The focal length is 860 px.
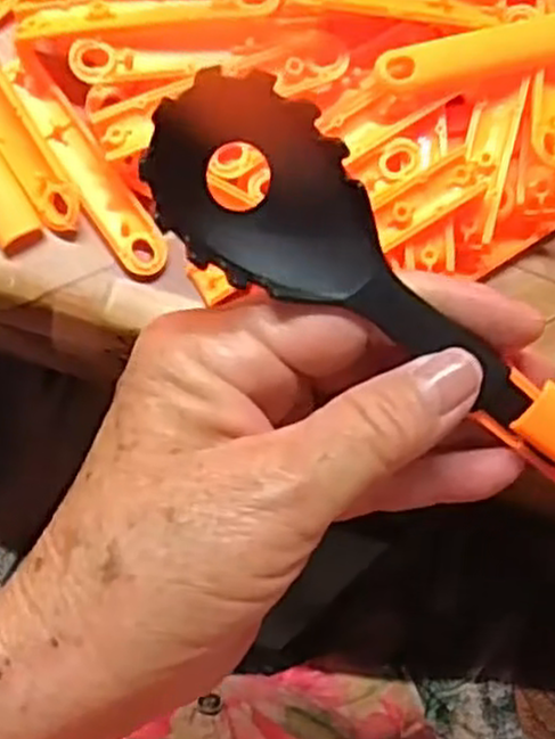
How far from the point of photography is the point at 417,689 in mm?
417

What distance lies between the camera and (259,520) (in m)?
0.174

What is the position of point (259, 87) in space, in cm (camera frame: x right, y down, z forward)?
(-0.4, -5.7, 18.9)

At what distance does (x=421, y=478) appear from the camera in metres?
0.222

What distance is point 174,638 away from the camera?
17.7 centimetres

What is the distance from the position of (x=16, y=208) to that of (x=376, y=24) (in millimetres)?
122

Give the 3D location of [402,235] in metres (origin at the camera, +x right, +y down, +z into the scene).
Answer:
(0.037, -0.039, 0.266)

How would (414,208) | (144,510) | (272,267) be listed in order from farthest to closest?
(414,208) > (272,267) > (144,510)

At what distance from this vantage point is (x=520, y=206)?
27.9cm

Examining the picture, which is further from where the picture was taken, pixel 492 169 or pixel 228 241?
pixel 492 169

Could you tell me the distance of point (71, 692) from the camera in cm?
17.7

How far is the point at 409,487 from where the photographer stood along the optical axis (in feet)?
0.732

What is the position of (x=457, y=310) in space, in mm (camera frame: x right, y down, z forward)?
(42, -13, 207)

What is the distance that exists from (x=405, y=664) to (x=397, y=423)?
280 millimetres

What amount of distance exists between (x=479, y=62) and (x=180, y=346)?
13.8 cm

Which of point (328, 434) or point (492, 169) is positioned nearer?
point (328, 434)

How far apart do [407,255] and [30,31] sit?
0.417 ft

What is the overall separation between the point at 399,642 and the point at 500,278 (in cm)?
23.1

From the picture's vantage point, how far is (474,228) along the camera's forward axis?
272 mm

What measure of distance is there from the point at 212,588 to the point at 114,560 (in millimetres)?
21

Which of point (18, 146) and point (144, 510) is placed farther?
point (18, 146)

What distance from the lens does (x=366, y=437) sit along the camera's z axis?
18.7 cm

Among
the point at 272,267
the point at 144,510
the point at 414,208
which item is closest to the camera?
the point at 144,510
